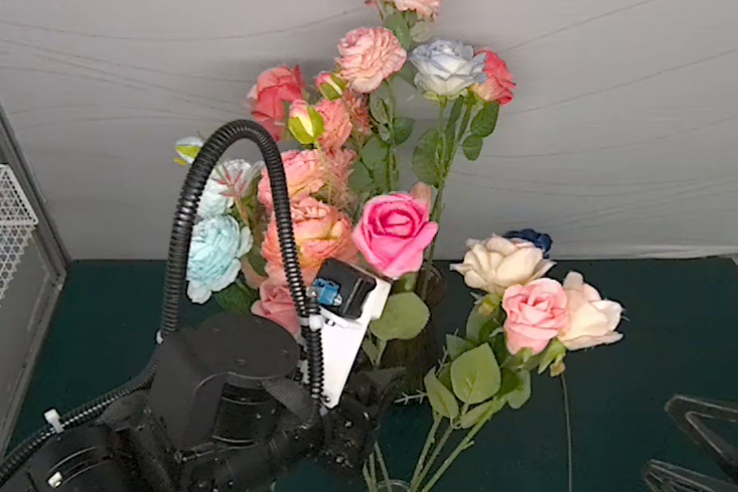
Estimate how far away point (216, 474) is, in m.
0.415
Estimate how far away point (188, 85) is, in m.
1.037
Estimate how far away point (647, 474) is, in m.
0.435
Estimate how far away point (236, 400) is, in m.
0.389
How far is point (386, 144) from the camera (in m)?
0.831
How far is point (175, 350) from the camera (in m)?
0.383
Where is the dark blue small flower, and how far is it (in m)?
(526, 233), 1.229 m
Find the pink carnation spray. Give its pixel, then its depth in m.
(343, 114), 0.802 m
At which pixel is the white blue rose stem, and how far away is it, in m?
(442, 69), 0.773 m
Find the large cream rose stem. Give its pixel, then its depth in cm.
(592, 321), 61.6 cm
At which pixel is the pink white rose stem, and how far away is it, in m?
(535, 309), 0.591 m
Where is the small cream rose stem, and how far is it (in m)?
(490, 265), 0.652 m
